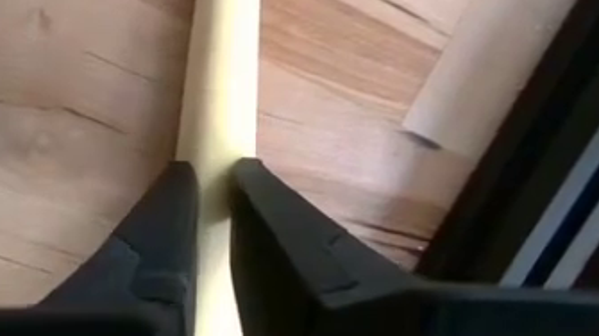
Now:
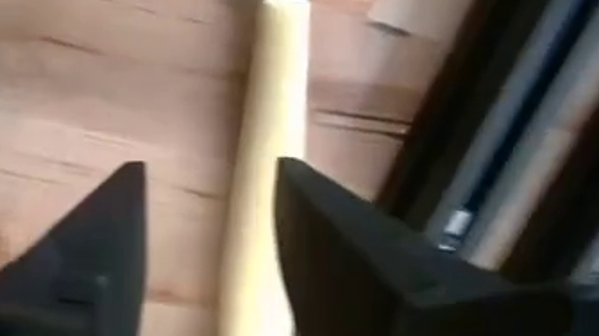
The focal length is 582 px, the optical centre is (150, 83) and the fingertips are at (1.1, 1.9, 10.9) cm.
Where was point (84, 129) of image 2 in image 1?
[89, 213]
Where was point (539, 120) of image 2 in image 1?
[577, 252]
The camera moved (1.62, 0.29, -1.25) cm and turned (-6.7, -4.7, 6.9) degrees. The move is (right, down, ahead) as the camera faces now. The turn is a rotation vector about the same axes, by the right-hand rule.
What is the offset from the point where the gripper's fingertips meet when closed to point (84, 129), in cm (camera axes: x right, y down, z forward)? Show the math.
Same point in image 1: (89, 213)
Lens distortion: small
Without the rotation = (89, 213) rotated by (6.7, 4.7, -6.9) degrees = (149, 146)
Disparity in x = 149 - 84 = 65 px
Pixels from centre = 149 - 150 = -1 px
Depth = (focal length * move right - pixels from centre * move ahead) / disparity = (582 * 1.62 - (-1) * (-1.25)) / 65 = (942.84 - 1.25) / 65 = 941.59 / 65 = 14.5 cm
Right of the camera = (x - centre x) * depth / focal length = (84 - 150) * 14.5 / 582 = -1.6 cm
Down from the camera = (y - centre y) * depth / focal length = (129 - 83) * 14.5 / 582 = 1.1 cm
Offset = (right, down, depth) - fingertips = (-1.6, 1.1, 14.5) - (1.1, 1.9, 10.9) = (-2.7, -0.8, 3.6) cm
Between the fingers? no
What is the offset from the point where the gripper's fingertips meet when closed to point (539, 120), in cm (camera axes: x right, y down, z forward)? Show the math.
Same point in image 1: (577, 252)
Lens distortion: small
Without the rotation = (577, 252) rotated by (6.7, 4.7, -6.9) degrees = (659, 132)
Disparity in x = 659 - 539 = 120 px
Pixels from centre = 659 - 150 = 509 px
Depth = (focal length * move right - pixels from centre * move ahead) / disparity = (582 * 1.62 - 509 * (-1.25)) / 120 = (942.84 - (-636.25)) / 120 = 1579.09 / 120 = 13.2 cm
Right of the camera = (x - centre x) * depth / focal length = (539 - 150) * 13.2 / 582 = 8.8 cm
Down from the camera = (y - centre y) * depth / focal length = (120 - 83) * 13.2 / 582 = 0.8 cm
Offset = (right, down, depth) - fingertips = (8.8, 0.8, 13.2) - (1.1, 1.9, 10.9) = (7.7, -1.1, 2.3) cm
Between the fingers? no
